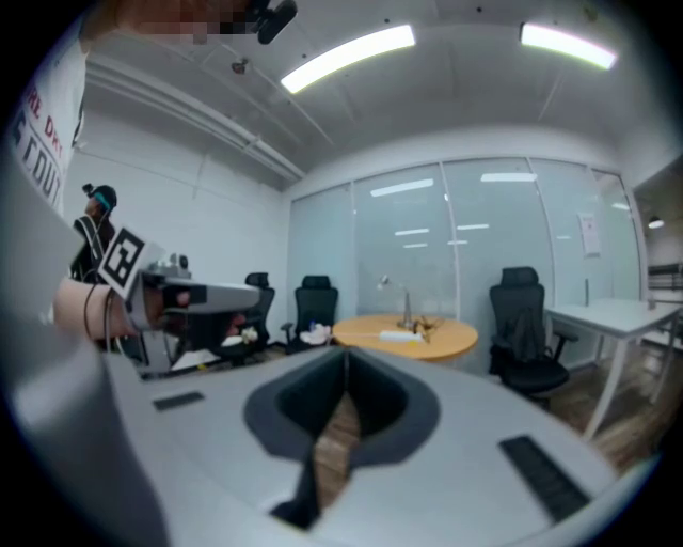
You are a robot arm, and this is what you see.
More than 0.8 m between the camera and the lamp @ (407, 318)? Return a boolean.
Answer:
True
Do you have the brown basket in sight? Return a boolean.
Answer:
False
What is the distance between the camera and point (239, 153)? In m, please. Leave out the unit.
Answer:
1.9
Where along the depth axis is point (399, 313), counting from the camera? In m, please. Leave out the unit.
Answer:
1.6
